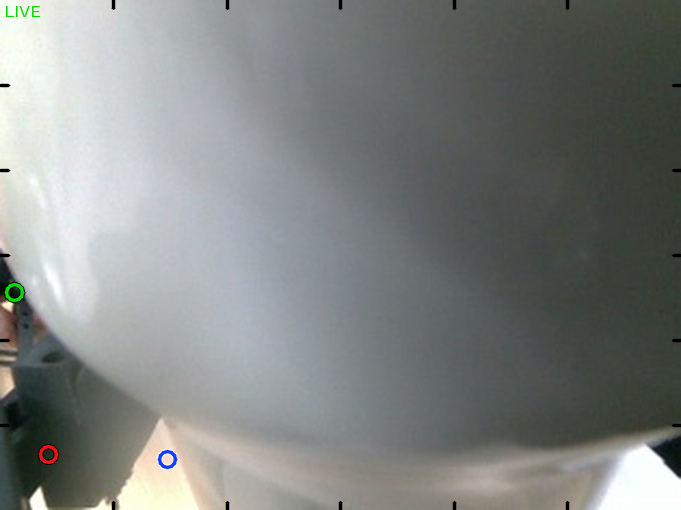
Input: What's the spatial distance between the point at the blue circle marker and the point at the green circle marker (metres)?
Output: 0.171
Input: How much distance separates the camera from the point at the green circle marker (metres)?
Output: 0.352
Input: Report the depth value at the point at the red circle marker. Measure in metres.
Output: 0.071
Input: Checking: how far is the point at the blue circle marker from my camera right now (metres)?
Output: 0.337
